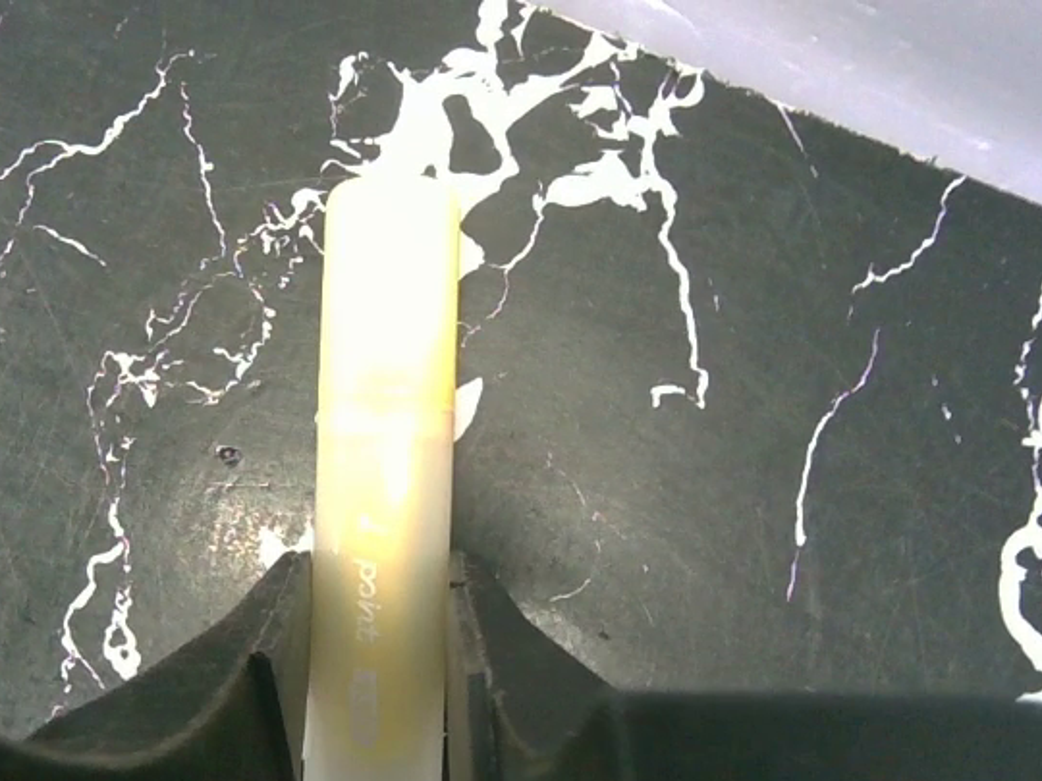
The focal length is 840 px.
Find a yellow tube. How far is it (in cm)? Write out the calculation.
Pixel: (373, 737)
Opposite edges: (315, 522), (448, 527)
Span in the image = √((448 − 315)² + (527 − 522)²) = 133 px
True span ≈ 2.2 cm
Depth = focal length × true span / span in the image = 840 × 2.2 / 133 = 13.9 cm
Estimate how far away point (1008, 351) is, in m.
0.16
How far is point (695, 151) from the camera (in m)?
0.16
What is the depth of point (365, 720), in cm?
13.8
